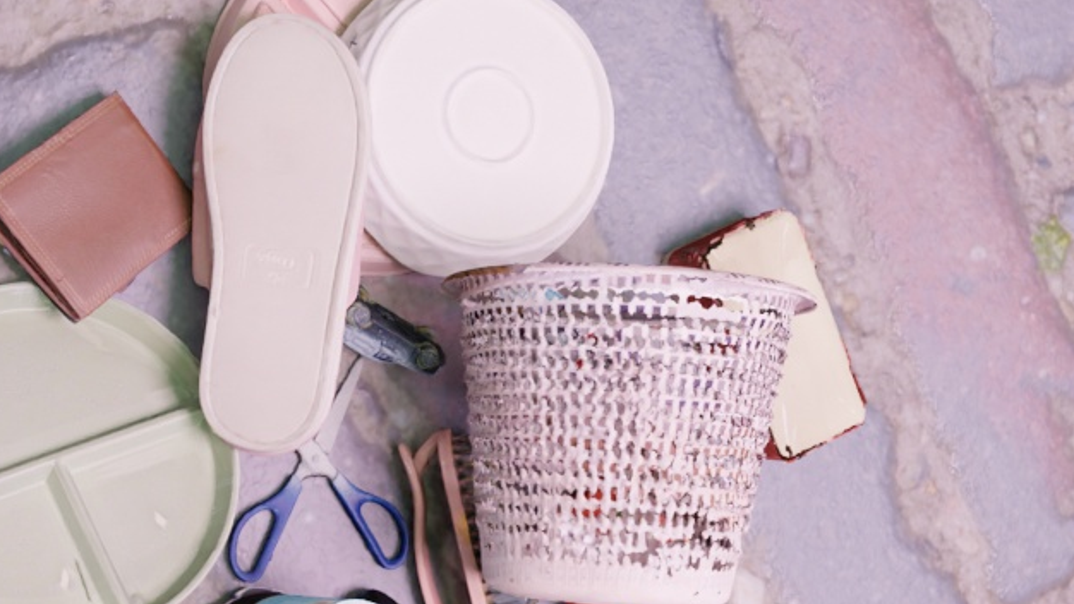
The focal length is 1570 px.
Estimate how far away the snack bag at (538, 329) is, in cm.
108.5
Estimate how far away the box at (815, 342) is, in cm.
111.2
